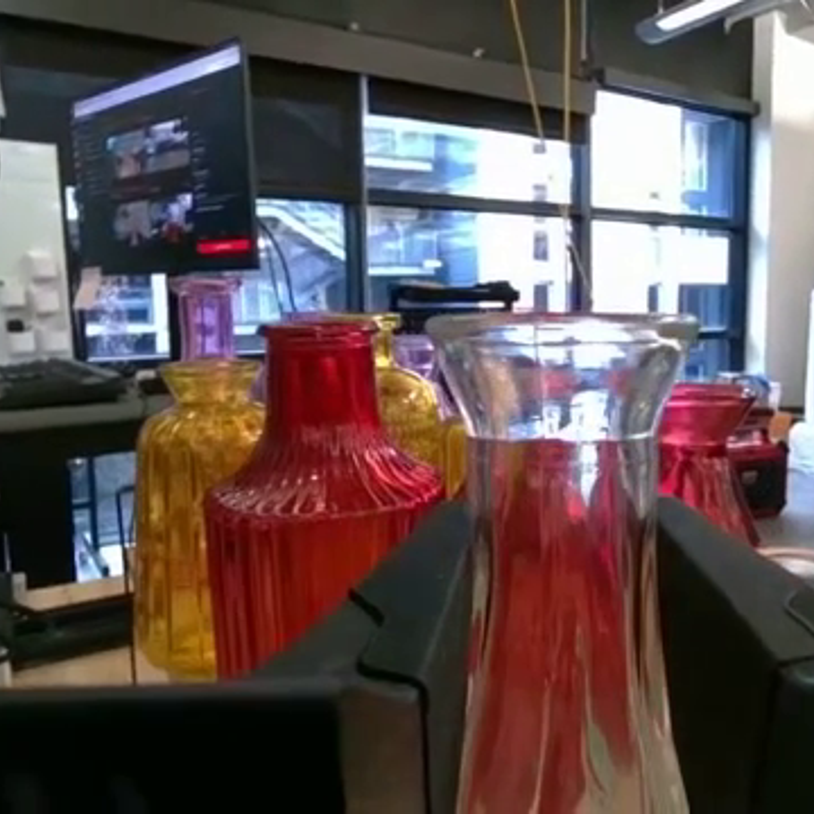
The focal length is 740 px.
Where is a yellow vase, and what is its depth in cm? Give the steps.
Location: (197, 437)
Opposite edges: (155, 664), (214, 360)
Apparent span = √((214 − 155)² + (664 − 360)²) = 310 px
Actual span ≈ 11.4 cm
Distance from the camera = focal length × actual span / apparent span = 740 × 11.4 / 310 = 27.2 cm
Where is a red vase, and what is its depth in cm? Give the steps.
Location: (324, 500)
Opposite edges: (207, 503), (442, 491)
Apparent span = √((442 − 207)² + (503 − 491)²) = 235 px
Actual span ≈ 5.6 cm
Distance from the camera = focal length × actual span / apparent span = 740 × 5.6 / 235 = 17.6 cm
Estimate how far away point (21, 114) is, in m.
2.891
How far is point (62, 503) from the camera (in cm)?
95.9
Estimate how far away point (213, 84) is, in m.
1.060
